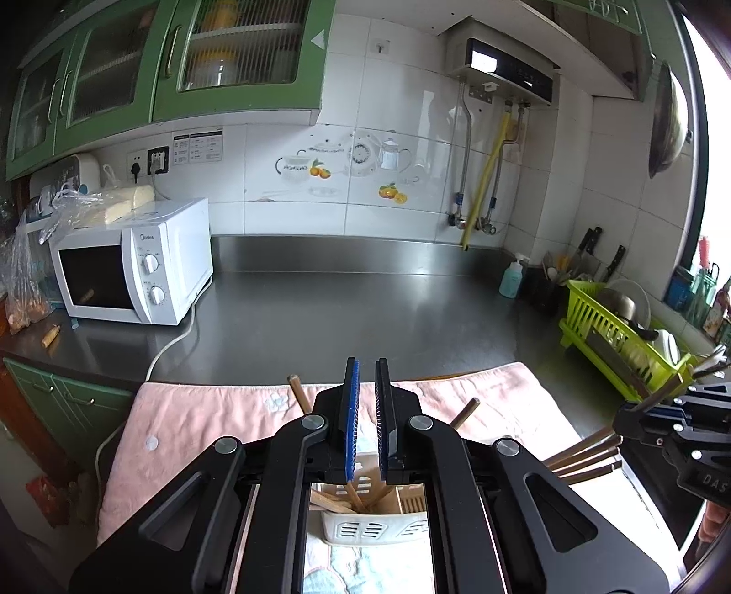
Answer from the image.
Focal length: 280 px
Input: Please report the distance between the lens and point x=505, y=290. Give it in cm. A rough figure will do. Format: JSON
Output: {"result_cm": 94}
Input: What distance separates point x=198, y=96 from the camera in cm? A rough figure will do. Format: JSON
Output: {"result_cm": 37}
Input: is the camera less than 50 cm away from point x=504, y=277
Format: JSON
Output: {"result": false}
Input: Range to point x=437, y=117 in cm? A rough figure will do. Format: JSON
Output: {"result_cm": 77}
Input: Find the depth of point x=558, y=124. Give it in cm. A rough figure will do. Format: JSON
Output: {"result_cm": 68}
Input: How far away does point x=541, y=258 sit from the point where this was shot in cm? A rough figure will do. Format: JSON
Output: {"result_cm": 93}
Input: How far is point x=505, y=290 located from point x=558, y=124 in cm? A rough figure will do. Format: JSON
Output: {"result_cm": 65}
Input: In this image, is point x=480, y=145 over 46 cm away from the camera? Format: JSON
Output: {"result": true}
